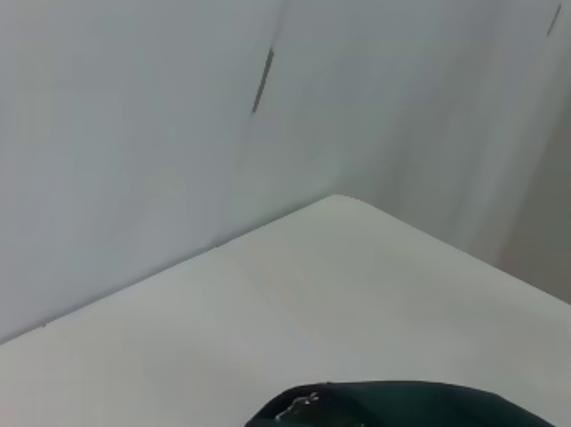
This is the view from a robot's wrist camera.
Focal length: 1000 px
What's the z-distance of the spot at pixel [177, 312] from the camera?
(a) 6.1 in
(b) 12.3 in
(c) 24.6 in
c
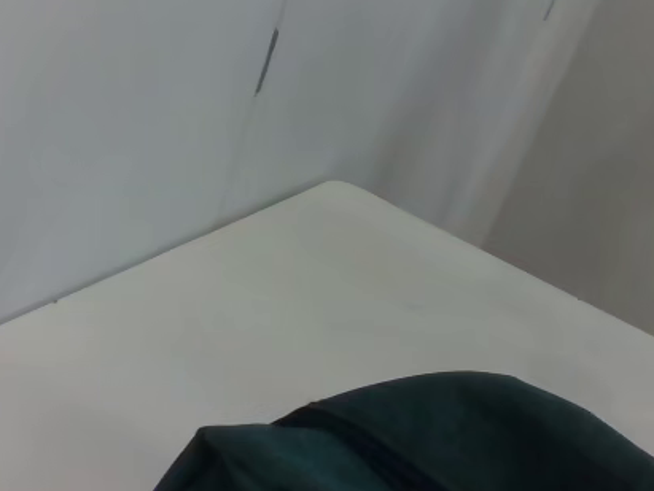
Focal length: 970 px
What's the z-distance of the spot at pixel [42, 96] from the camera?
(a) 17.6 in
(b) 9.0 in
a
